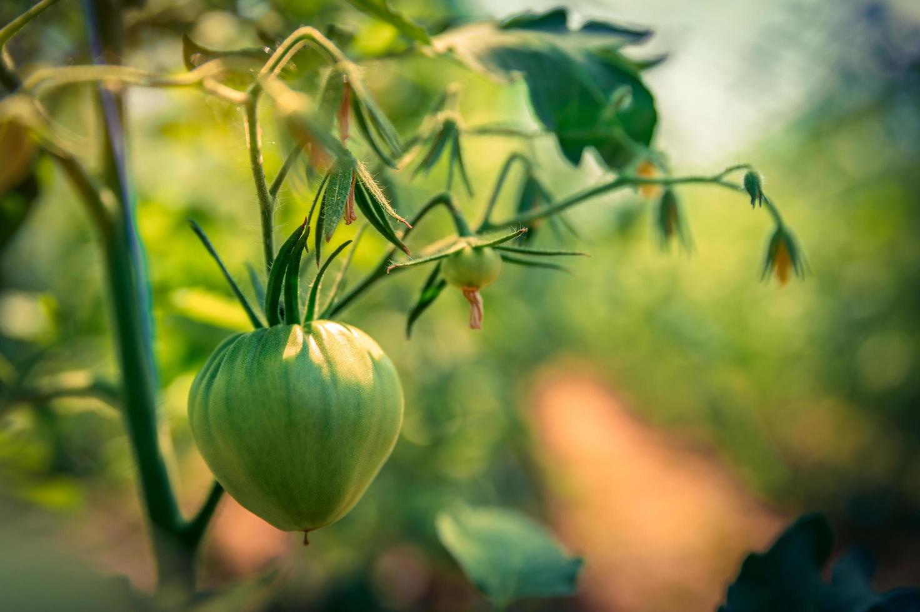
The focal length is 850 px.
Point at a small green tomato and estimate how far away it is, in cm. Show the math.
Position in the image: (297, 420)
Edge pixels: (212, 471), (391, 363)
Size in pixels = √((391 − 212)² + (471 − 363)²) = 209 px
Physical size ≈ 5.4 cm
Distance from the camera = focal length × physical size ÷ size in pixels = 850 × 5.4 ÷ 209 = 22.0 cm
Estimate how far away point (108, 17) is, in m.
0.315
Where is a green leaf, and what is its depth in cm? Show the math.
Position in the image: (570, 78)
Edge pixels: (449, 30), (653, 130)
Size in pixels = √((653 − 449)² + (130 − 30)²) = 227 px
Physical size ≈ 8.4 cm
Distance from the camera = focal length × physical size ÷ size in pixels = 850 × 8.4 ÷ 227 = 31.5 cm
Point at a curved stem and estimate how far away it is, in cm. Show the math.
Position in the image: (613, 187)
Edge pixels: (480, 226), (745, 165)
Size in pixels = √((745 − 480)² + (226 − 165)²) = 272 px
Physical size ≈ 8.9 cm
Distance from the camera = focal length × physical size ÷ size in pixels = 850 × 8.9 ÷ 272 = 27.8 cm
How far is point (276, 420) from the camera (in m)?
0.215
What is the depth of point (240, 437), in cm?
21.7
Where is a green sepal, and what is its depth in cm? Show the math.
Position in the image: (226, 275)
Edge pixels: (190, 218), (259, 326)
Size in pixels = √((259 − 190)² + (326 − 218)²) = 128 px
Physical size ≈ 3.5 cm
Distance from the camera = focal length × physical size ÷ size in pixels = 850 × 3.5 ÷ 128 = 23.2 cm
